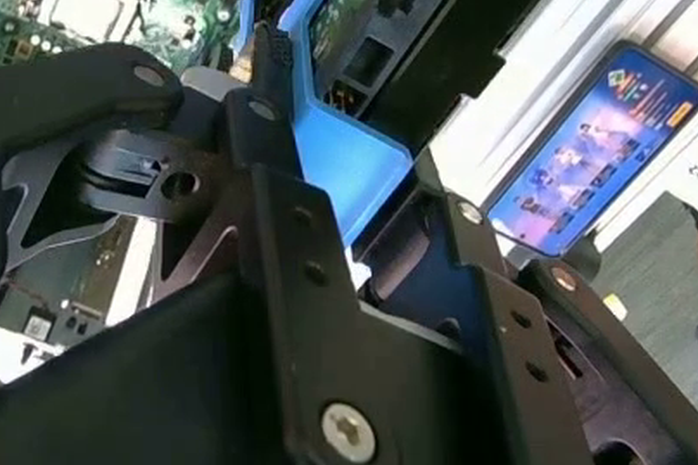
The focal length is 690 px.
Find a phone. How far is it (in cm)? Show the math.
Position in the image: (633, 101)
Opposite edges: (509, 238), (667, 66)
Apparent span = sqrt((667 - 509)^2 + (238 - 66)^2) = 234 px
Actual span ≈ 16.2 cm
Distance = focal length * actual span / apparent span = 690 * 16.2 / 234 = 47.8 cm
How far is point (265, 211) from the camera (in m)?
0.09
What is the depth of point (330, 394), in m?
0.07
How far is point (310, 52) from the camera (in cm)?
15.1
